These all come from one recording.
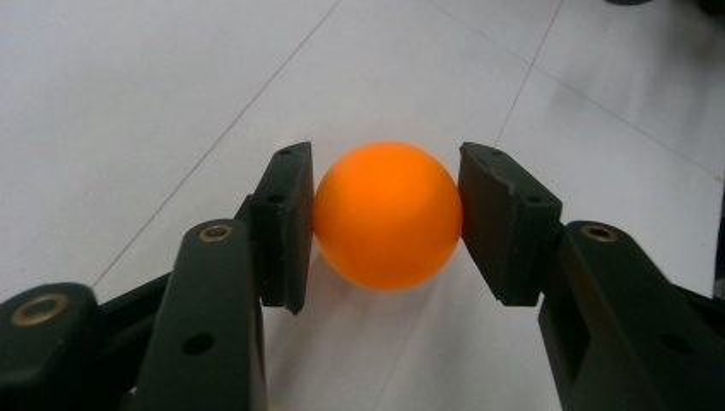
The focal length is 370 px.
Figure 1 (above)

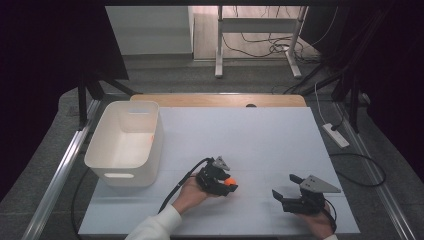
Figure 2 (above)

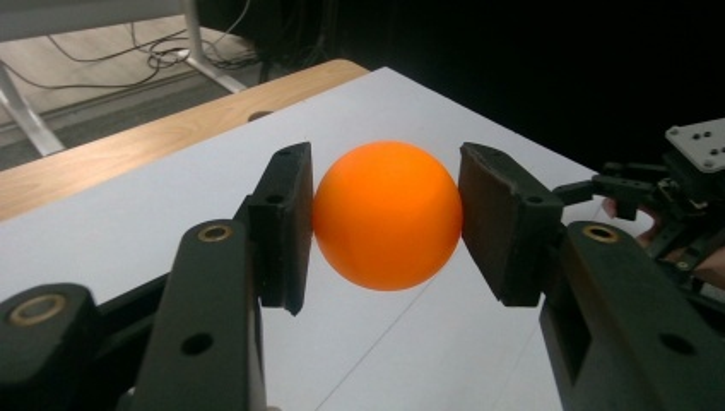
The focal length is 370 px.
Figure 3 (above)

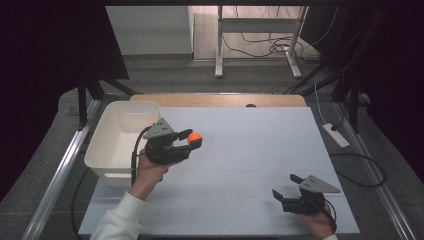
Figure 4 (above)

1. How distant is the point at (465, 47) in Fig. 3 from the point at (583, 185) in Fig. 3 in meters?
1.055 metres
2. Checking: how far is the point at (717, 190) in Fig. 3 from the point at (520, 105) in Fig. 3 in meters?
0.988 metres
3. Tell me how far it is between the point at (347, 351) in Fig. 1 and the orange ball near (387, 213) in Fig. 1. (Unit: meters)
0.062 metres
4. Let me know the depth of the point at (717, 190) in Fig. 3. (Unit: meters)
0.282 metres
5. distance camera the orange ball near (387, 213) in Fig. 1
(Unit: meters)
0.077 metres
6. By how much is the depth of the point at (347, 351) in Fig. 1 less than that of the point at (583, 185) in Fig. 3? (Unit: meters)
0.248 metres
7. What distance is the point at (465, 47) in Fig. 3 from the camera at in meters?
1.271 metres
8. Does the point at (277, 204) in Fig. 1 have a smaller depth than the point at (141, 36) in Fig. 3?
yes
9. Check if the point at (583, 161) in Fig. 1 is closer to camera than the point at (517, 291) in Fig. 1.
no
